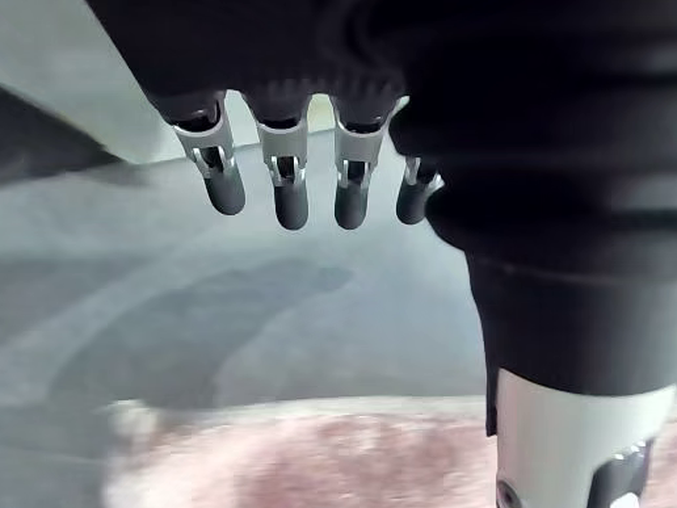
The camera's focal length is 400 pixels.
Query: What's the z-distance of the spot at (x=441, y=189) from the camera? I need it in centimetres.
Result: It's roughly 6.2 cm from the lens.
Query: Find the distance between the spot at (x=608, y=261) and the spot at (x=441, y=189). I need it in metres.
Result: It's about 0.026 m.
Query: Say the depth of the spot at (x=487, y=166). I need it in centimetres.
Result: It's 5.1 cm away.
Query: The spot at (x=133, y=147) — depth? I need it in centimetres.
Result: The spot at (x=133, y=147) sits about 21.5 cm away.
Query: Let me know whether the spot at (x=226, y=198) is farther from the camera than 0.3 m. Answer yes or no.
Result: no
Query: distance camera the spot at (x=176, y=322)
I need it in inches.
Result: It's about 8.0 in away.
